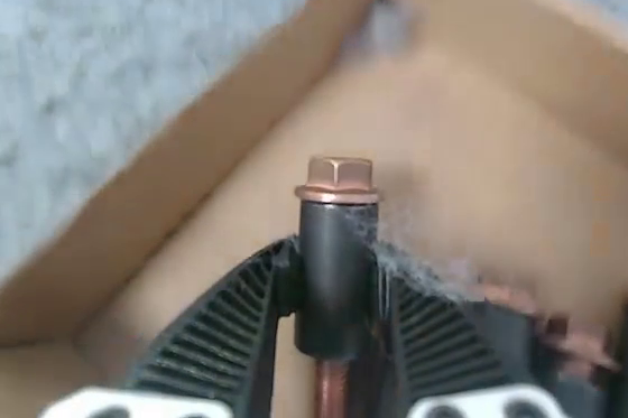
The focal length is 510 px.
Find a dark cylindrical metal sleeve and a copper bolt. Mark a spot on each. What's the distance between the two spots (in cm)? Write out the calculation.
Dark cylindrical metal sleeve: pixel (332, 323), depth ≈ 11.4 cm
Copper bolt: pixel (338, 179), depth ≈ 11.6 cm
Difference in the image plane ≈ 3.2 cm
Depth difference = 11.6 - 11.4 = 0.2 cm
Distance = √(difference in the image plane² + depth difference²) = √(3.2² + 0.2²) = 3.2 cm
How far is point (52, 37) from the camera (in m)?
0.194
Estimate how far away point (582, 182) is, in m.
0.185
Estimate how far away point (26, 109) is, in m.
0.183
